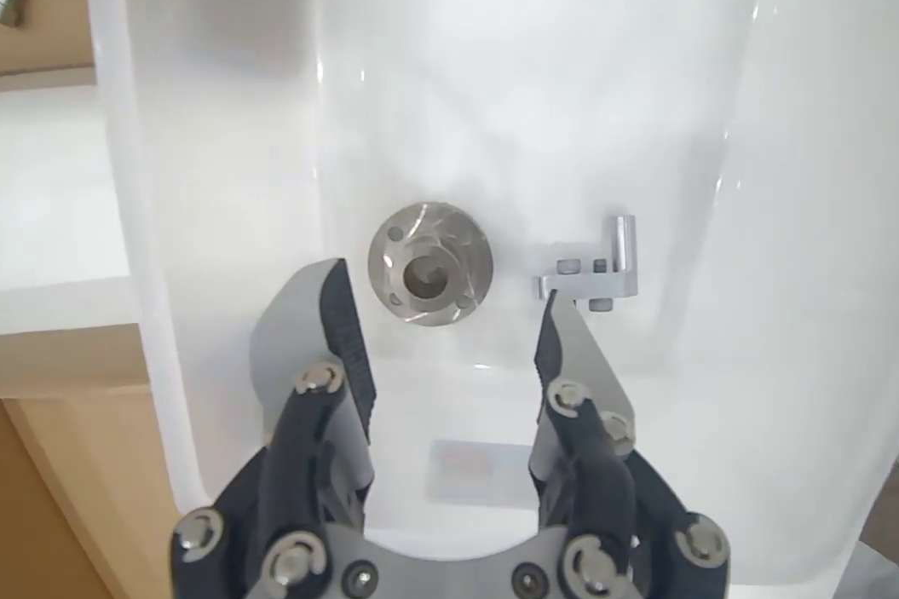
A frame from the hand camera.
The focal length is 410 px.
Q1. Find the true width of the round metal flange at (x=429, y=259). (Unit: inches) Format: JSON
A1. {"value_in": 2.1}

